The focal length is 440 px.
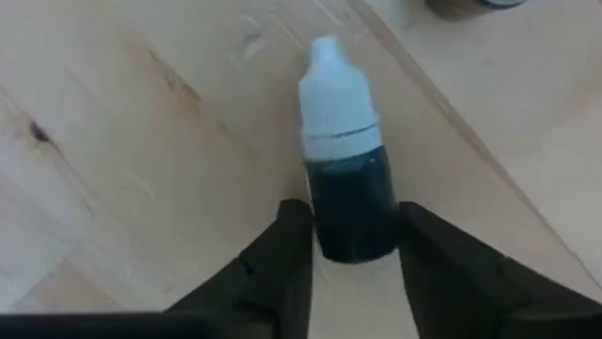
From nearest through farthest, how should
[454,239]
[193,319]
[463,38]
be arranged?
[193,319], [454,239], [463,38]

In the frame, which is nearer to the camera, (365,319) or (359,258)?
(359,258)

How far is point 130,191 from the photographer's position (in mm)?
109

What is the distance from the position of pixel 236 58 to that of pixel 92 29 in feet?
0.108

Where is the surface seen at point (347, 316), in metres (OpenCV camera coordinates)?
(0.013, 0.039, 0.119)

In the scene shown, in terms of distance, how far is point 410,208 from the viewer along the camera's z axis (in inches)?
4.02

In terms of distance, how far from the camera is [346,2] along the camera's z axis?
3.93 inches

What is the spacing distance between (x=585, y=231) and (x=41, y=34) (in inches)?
5.70

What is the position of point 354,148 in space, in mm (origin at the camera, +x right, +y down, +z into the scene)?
(11, -5, 94)

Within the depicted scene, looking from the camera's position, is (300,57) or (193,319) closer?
(193,319)

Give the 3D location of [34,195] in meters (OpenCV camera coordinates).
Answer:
(-0.064, 0.006, 0.108)

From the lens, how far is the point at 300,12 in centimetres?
10.0

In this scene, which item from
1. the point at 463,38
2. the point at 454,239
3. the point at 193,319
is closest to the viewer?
the point at 193,319

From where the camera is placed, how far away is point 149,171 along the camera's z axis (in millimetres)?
108

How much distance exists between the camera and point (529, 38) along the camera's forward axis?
0.104 meters

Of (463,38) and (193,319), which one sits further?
(463,38)

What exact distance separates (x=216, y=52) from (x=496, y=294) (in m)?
0.076

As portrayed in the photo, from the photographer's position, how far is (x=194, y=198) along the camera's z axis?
11.0 cm

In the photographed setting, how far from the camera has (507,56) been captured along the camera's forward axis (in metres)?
0.104

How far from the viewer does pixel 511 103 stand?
0.107 metres

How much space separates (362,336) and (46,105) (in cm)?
9.9

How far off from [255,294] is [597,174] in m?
0.099

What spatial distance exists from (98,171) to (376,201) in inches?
2.62
